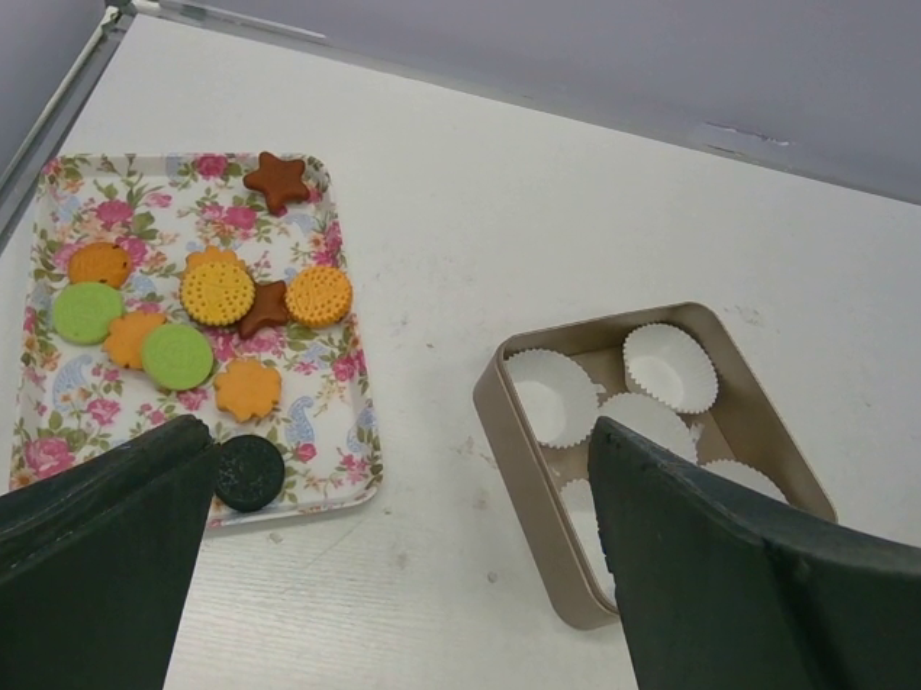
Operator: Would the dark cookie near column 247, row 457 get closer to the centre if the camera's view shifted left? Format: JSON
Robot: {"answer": "yes"}
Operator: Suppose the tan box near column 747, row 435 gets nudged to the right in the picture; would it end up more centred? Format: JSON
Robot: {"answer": "no"}
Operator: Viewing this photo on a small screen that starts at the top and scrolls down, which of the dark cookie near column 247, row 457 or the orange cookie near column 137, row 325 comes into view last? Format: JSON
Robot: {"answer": "the dark cookie"}
